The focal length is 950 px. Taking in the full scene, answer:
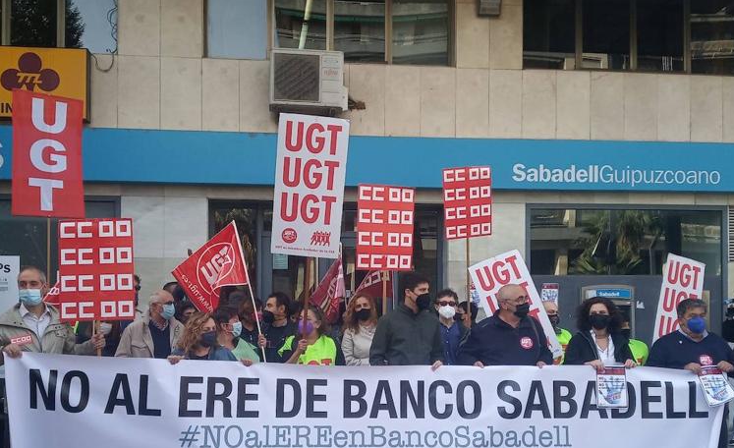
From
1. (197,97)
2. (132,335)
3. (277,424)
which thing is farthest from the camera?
(197,97)

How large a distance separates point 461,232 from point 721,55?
5.94 metres

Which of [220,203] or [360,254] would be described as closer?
[360,254]

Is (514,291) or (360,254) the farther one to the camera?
(360,254)

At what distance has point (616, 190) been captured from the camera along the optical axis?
504 inches

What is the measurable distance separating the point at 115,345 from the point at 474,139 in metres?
5.52

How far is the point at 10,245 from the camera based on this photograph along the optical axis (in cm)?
1196

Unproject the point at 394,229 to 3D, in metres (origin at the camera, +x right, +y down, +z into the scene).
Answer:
(0.28, 0.06, 9.78)

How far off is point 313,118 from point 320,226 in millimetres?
911

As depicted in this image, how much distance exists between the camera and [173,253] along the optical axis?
476 inches

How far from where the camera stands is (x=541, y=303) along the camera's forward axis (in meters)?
10.3

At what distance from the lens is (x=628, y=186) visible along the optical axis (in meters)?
12.8

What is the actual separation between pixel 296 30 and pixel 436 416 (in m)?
7.14

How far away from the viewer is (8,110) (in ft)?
38.2

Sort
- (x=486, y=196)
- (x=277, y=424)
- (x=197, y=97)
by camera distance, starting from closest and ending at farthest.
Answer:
(x=277, y=424) → (x=486, y=196) → (x=197, y=97)

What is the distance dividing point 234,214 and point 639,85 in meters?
5.76

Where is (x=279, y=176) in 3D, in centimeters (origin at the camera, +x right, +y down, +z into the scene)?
(-72, -39, 789)

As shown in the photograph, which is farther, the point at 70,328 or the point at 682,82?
the point at 682,82

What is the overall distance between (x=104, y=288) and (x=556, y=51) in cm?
805

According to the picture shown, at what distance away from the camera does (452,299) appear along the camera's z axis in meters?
9.93

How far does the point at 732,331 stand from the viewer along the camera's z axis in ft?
38.7

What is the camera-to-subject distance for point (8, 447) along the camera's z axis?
7.03 metres

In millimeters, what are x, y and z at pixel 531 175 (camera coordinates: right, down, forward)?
(2166, -642, 12636)
